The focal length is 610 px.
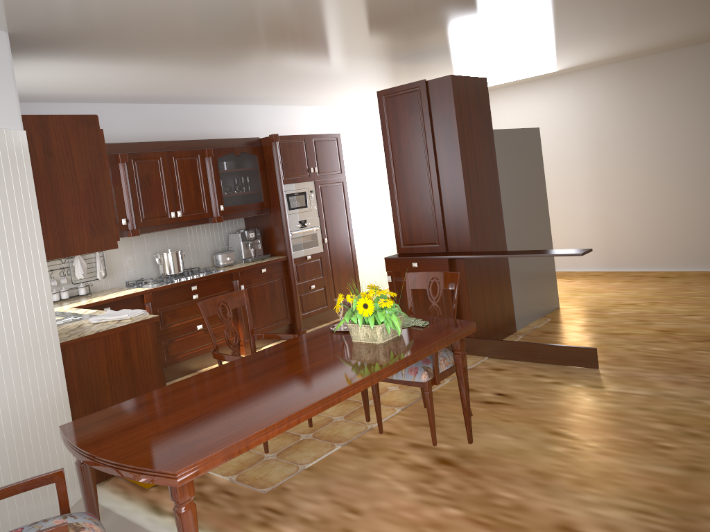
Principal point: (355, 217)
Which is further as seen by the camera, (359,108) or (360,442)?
(359,108)

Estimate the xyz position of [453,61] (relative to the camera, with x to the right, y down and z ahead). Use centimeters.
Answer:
(91, -143, 563)

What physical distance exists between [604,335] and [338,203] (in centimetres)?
309

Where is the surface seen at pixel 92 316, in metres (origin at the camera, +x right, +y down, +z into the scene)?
(-1.60, 0.61, 3.73)

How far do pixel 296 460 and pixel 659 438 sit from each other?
1.87 m

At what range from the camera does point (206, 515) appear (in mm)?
2894

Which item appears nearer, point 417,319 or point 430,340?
point 430,340

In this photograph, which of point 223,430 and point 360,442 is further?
point 360,442

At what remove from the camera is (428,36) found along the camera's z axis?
4467mm

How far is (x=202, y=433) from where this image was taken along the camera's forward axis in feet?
6.16

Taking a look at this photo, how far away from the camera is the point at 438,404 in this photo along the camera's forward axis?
388 cm

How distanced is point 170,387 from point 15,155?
1.53m

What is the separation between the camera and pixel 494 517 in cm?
256

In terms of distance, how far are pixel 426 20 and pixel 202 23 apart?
57.2 inches

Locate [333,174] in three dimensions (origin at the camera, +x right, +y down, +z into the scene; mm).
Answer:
(-233, -465, 6761)

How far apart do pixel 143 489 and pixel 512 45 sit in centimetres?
430

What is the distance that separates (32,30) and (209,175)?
2595 millimetres

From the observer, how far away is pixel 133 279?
555 centimetres

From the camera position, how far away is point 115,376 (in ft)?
11.4

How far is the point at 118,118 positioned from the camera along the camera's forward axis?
554 centimetres

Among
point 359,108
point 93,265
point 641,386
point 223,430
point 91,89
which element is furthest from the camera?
point 359,108

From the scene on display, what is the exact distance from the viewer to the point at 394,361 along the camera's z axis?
2.35 m

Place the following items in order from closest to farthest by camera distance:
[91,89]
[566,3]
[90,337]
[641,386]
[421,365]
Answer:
1. [421,365]
2. [90,337]
3. [641,386]
4. [566,3]
5. [91,89]
